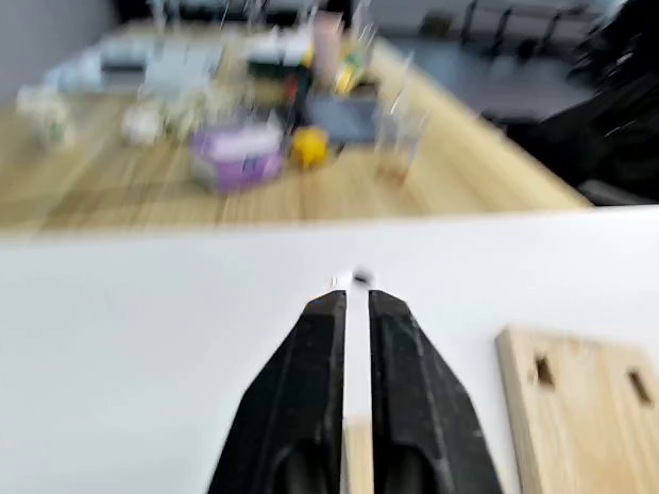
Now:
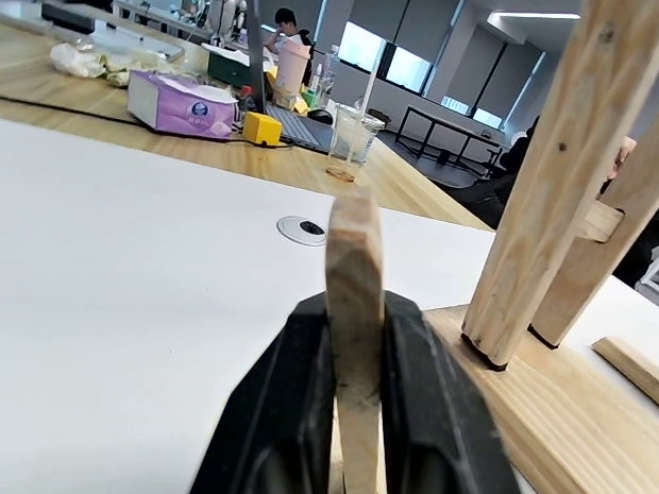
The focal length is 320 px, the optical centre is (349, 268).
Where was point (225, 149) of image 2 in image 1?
[280, 186]
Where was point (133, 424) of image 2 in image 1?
out of view
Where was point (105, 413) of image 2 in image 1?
out of view
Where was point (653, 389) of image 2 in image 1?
out of view
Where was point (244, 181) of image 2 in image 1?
[299, 233]
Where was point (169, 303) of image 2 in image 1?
hidden
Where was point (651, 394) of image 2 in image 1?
out of view
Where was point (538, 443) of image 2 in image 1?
out of view
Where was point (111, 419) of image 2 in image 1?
out of view
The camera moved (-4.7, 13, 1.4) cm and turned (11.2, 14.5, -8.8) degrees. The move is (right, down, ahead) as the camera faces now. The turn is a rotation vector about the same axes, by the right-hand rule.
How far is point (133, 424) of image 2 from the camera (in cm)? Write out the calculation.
Match in image 1: out of view, so can't triangulate
Estimated depth ≈ 14.9 cm
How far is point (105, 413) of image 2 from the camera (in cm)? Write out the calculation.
Match in image 1: out of view, so can't triangulate
Estimated depth ≈ 14.8 cm
